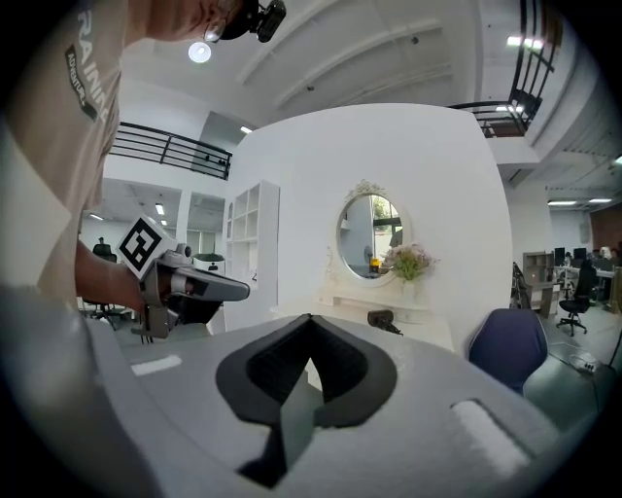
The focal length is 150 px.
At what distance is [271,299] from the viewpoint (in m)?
1.472

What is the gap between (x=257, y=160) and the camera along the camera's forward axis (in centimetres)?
209.9

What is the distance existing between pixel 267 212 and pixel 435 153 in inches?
58.43

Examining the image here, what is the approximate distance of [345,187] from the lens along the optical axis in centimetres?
104.2

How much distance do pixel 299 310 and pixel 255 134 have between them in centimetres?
309.6

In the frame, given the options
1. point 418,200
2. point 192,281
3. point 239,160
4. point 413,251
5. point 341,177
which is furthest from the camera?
point 239,160

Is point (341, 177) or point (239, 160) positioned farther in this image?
point (239, 160)

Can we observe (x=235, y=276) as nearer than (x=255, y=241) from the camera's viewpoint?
No

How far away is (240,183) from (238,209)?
3.307 ft

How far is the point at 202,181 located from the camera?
8.651 ft

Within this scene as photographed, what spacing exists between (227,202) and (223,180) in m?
0.708

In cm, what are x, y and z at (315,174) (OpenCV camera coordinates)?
(3.5, -64.6, 125.4)

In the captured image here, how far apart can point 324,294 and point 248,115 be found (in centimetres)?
497.5

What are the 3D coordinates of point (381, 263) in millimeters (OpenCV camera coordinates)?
(436, 108, 862)

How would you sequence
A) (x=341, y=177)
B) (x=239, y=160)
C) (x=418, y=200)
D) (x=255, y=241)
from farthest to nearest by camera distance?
(x=239, y=160) > (x=255, y=241) > (x=341, y=177) > (x=418, y=200)

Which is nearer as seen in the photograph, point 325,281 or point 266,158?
point 325,281

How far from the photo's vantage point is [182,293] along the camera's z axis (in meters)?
0.155

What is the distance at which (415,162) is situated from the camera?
712 mm

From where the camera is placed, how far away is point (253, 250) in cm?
176.8

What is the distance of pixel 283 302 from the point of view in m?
1.447

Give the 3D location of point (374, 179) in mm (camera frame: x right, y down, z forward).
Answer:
(422, -444, 890)

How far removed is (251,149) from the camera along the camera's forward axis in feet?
7.607

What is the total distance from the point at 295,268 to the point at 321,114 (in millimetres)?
1648
